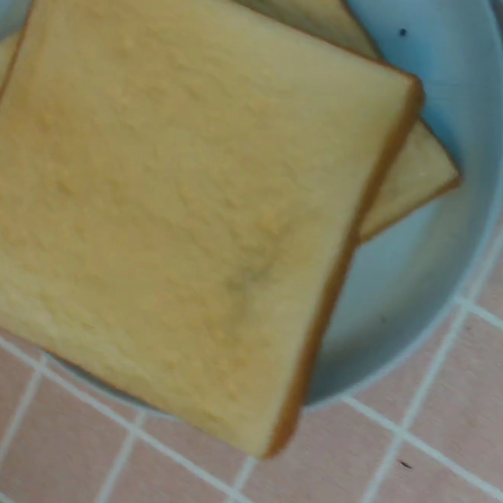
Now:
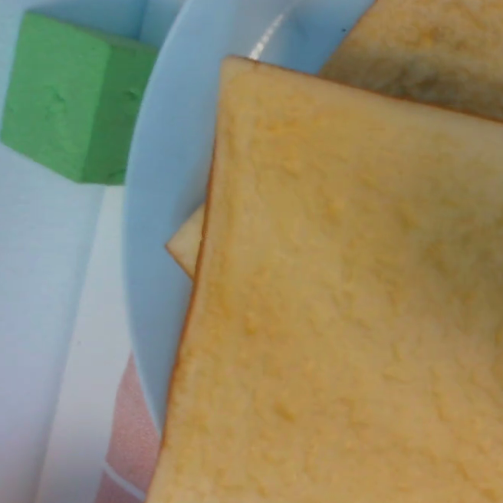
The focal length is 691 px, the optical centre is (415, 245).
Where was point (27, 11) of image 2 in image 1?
out of view
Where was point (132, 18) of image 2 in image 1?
out of view
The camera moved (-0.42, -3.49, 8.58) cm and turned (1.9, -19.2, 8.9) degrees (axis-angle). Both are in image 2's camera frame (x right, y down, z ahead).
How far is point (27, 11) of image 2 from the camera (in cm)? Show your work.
Same point in image 1: out of view, so can't triangulate
Depth by eye ≈ 19.2 cm
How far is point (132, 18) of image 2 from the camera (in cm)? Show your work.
Same point in image 1: out of view, so can't triangulate
Depth by eye ≈ 21.9 cm
